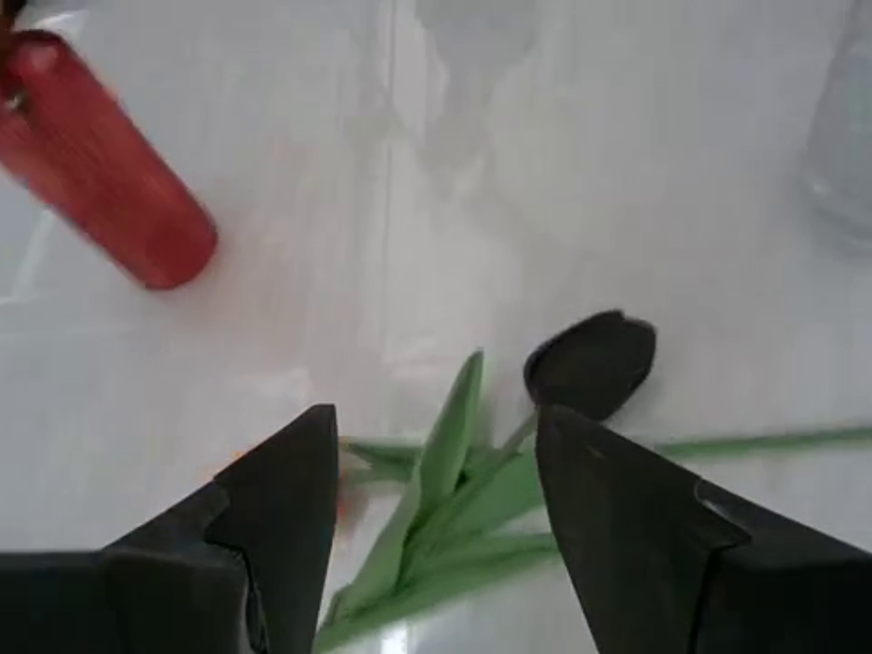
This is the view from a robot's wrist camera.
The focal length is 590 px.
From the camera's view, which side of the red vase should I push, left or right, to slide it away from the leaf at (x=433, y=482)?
right
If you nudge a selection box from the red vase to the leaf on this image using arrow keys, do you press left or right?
right
